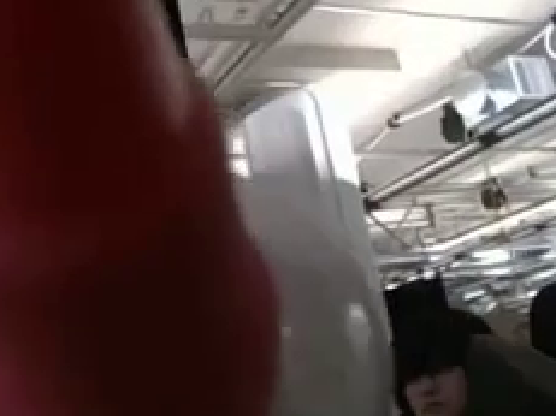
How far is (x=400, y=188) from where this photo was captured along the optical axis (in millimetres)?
5001

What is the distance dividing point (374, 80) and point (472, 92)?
24.54 inches

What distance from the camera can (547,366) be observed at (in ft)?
0.315

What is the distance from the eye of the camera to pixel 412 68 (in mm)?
4220

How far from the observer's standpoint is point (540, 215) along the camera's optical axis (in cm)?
509.1

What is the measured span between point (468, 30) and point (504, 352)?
408.9cm

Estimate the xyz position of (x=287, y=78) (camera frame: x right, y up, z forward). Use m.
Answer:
(0.040, 0.647, 3.927)

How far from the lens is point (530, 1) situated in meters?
3.848

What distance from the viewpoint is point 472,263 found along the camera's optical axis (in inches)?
201.42

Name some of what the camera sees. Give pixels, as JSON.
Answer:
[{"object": "red cap", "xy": [73, 150]}]

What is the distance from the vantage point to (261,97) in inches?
154.77

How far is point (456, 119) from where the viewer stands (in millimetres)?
4555

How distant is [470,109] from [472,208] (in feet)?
2.907

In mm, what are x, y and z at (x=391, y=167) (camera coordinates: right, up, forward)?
(692, 252, 4925)
